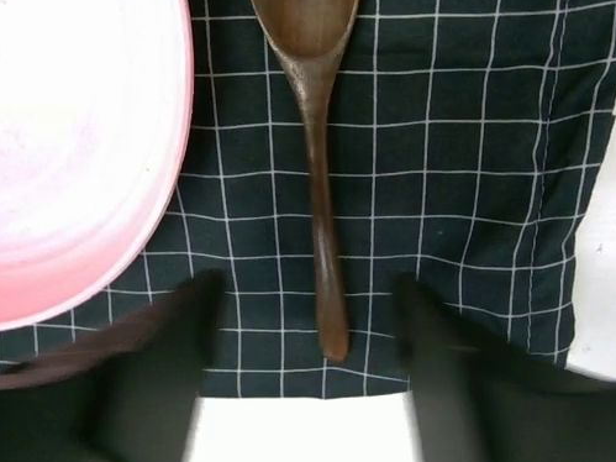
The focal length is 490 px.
How far away from the viewer does the surface at column 300, row 305 sit? Report lengths in cm. No need to be exact.
It's roughly 19 cm from the lens.

Kindly provide the distance between the surface at column 368, row 460 and the surface at column 59, row 166. Report lengths in cm. No need to be exact.
Straight line: 19 cm.

Which one's further back, the surface at column 157, row 309 or the surface at column 412, row 88?
Probably the surface at column 412, row 88.

Of the surface at column 583, row 376 and the surface at column 368, row 460, which has the smaller depth?
The surface at column 583, row 376 is nearer.

